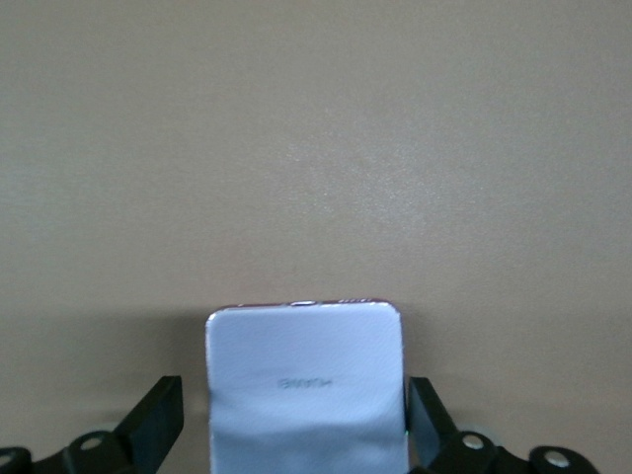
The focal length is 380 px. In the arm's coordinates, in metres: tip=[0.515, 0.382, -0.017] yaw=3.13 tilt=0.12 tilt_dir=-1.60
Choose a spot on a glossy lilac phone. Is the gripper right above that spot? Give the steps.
Glossy lilac phone: at (307, 386)
Spot straight below the gripper: (295, 386)
Offset right in the image: about 0.006 m
Offset up in the image: about 0.008 m
Image right, in the arm's axes = (cos(yaw), sin(yaw)) = (cos(3.13), sin(3.13)) = (-1.000, 0.012)
Image up, in the arm's axes = (-sin(yaw), cos(yaw)) = (-0.012, -1.000)
Move = offset right * image right + offset up * image up = 0.006 * (-1.000, 0.012) + 0.008 * (-0.012, -1.000) = (-0.006, -0.008) m
Target = tip + move = (0.515, 0.382) + (-0.006, -0.008) = (0.509, 0.374) m
Length of the move = sqrt((-0.006)^2 + (-0.008)^2) = 0.010 m
Lined up (within 0.02 m)? 0.010 < 0.02, so yes
